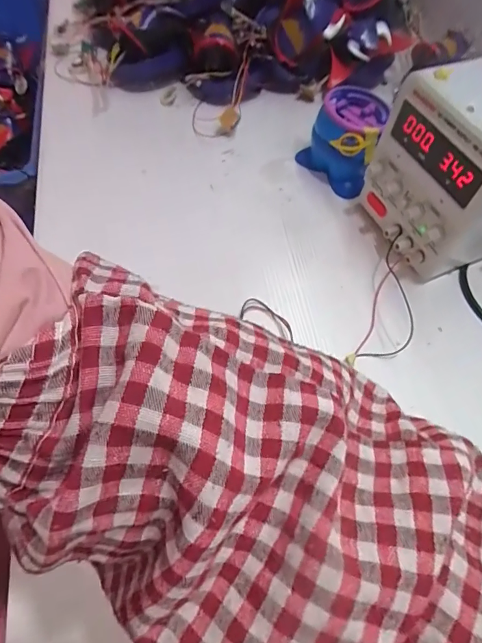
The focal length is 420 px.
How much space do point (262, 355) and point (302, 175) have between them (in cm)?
41.8

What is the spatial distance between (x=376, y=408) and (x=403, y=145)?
32.2cm

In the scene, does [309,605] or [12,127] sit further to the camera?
[12,127]

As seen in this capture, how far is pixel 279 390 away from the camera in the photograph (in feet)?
0.440

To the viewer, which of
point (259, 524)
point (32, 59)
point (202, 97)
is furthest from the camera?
point (32, 59)

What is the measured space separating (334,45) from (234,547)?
2.118ft

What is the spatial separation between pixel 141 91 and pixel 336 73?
0.909 ft

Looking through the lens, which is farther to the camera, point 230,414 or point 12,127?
point 12,127

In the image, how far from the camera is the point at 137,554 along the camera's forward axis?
0.138m

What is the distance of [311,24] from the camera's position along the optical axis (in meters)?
0.544

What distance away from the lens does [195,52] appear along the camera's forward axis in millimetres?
535

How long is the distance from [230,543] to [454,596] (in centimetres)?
6.9

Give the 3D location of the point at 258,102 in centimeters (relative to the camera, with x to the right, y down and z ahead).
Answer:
(2.3, -29.4, 56.5)

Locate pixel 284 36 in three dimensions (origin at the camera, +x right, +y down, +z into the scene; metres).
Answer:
(0.057, -0.370, 0.546)

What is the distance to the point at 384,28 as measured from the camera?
572mm

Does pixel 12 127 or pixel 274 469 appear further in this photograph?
pixel 12 127

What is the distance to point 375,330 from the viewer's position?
1.317 feet

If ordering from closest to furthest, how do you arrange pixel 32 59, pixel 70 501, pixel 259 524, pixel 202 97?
pixel 70 501 < pixel 259 524 < pixel 202 97 < pixel 32 59

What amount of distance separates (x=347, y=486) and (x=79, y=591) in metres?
0.225

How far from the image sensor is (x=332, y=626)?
0.115 m

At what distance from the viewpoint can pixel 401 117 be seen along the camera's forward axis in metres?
0.393

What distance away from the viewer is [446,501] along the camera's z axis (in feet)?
0.432

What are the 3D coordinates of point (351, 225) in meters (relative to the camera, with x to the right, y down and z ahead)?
(0.125, -0.109, 0.477)
